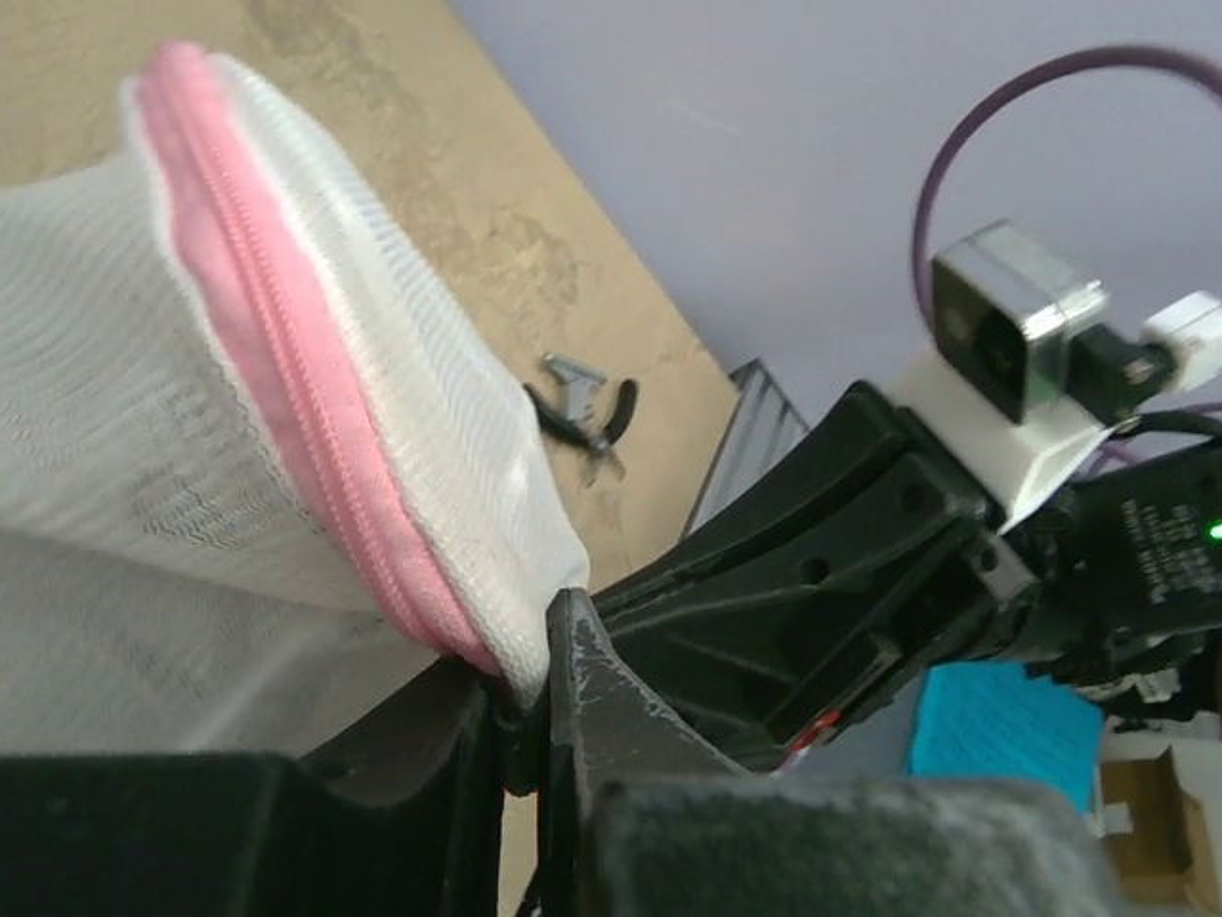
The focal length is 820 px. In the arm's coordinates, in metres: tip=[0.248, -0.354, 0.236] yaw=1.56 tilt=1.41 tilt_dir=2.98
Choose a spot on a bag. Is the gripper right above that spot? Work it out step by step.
Bag: at (151, 447)
Spot straight below the gripper: (132, 766)
Gap right in the picture ≈ -0.064 m, ignoring height (the point only appears right of the landing spot because of the viewpoint)
Gap up in the picture ≈ 0.018 m
Picture right, in the arm's axes = (cos(yaw), sin(yaw)) = (cos(1.56), sin(1.56)) = (0.011, 1.000)
Picture up, in the arm's axes = (-sin(yaw), cos(yaw)) = (-1.000, 0.011)
Move = gap right × picture right + gap up × picture up = -0.064 × (0.011, 1.000) + 0.018 × (-1.000, 0.011) = (-0.019, -0.064) m
Target = tip + move = (0.248, -0.354) + (-0.019, -0.064) = (0.229, -0.418) m
Length of the move = √((-0.019)² + (-0.064)²) = 0.067 m
Lined up (within 0.02 m)? 0.067 ≥ 0.02, so no
